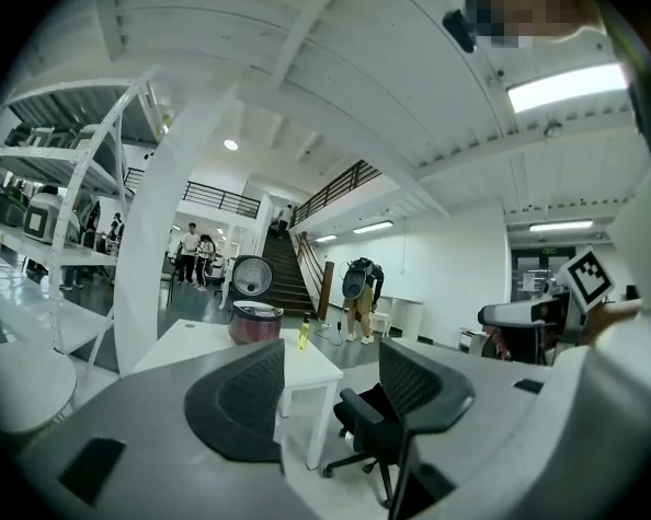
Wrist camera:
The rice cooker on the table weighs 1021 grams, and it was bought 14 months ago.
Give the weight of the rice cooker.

1021 grams

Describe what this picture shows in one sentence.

A wide-angle view of a bright indoor space with white walls, where an open rice cooker and a bottle sit on a white table near dark office chairs, with a staircase and a few people in the background.

Depth reading at the maroon rice cooker @ 254,323? Measure in feet. Digits only.

2.1

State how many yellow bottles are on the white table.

One yellow bottle

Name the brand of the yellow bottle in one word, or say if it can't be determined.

Unknown

Could you tell me how far apart the maroon rice cooker @ 254,323 and the yellow bottle @ 305,334 really are? Measure in feet. Digits only.

1.0

